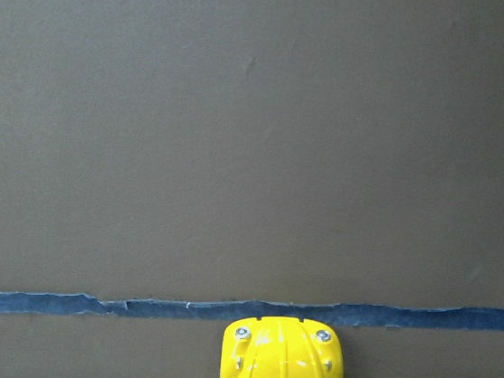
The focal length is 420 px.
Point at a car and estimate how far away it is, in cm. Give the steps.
Location: (282, 363)
Edges: (220, 373), (343, 373)
Size in pixels = 343 − 220 = 123 px
True size ≈ 4.7 cm
Depth = focal length × true size / size in pixels = 420 × 4.7 / 123 = 16.0 cm
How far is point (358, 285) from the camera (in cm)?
18.1
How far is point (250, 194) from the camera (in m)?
0.182
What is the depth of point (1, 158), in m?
0.181
